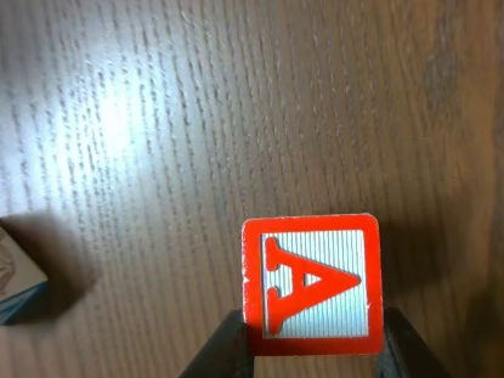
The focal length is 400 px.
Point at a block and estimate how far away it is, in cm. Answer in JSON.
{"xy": [312, 254], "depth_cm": 8.6}
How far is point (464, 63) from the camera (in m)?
0.125
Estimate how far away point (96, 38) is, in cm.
13.2
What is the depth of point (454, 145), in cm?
12.8
